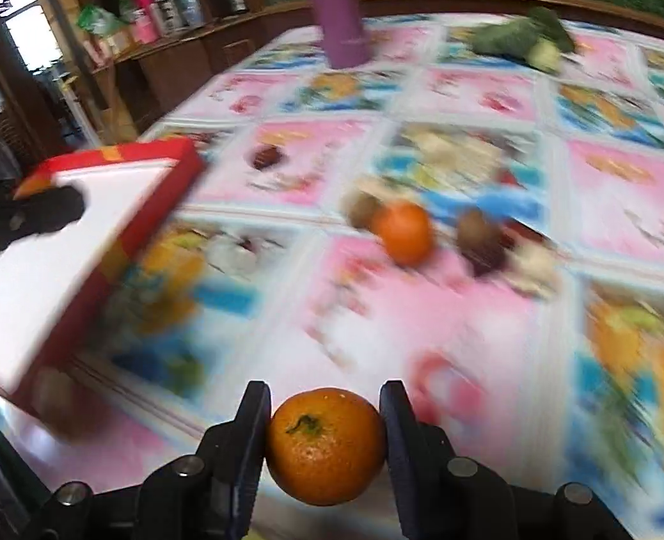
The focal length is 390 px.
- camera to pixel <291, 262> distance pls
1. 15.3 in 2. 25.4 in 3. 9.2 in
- 3.
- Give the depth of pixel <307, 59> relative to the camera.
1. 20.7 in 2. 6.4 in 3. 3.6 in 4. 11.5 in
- 1.
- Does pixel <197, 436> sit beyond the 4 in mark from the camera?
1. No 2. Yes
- 2.
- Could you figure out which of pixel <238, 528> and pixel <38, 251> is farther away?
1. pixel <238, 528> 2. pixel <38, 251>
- 2.
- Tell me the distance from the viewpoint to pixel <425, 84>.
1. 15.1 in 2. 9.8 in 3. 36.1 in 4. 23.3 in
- 1.
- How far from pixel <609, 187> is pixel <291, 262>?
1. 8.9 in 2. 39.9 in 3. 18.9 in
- 1.
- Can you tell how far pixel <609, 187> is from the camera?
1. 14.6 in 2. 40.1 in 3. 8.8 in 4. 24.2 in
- 3.
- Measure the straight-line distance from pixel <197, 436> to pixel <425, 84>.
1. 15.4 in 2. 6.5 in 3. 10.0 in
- 1.
